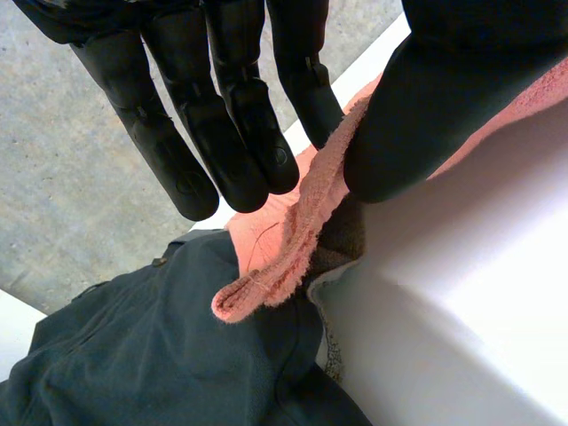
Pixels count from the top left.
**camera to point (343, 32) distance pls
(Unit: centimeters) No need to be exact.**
62 centimeters

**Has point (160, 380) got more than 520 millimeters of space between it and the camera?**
Nope

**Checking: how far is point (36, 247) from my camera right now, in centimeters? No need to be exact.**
51 centimeters

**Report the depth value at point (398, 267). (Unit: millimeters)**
222 millimeters

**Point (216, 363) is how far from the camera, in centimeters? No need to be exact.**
17 centimeters

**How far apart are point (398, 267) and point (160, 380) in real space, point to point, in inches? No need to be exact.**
6 inches

